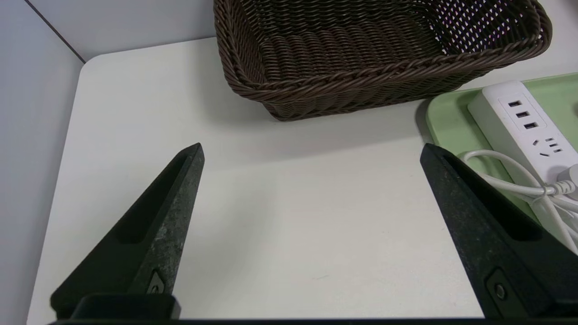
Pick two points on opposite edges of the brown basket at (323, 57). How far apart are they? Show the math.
True size ≈ 26.5 cm
Edges: (221, 60), (520, 60)
Size in pixels = 520 − 221 = 299 px
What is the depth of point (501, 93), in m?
0.307
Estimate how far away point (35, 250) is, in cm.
30.5
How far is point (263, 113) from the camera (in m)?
0.354
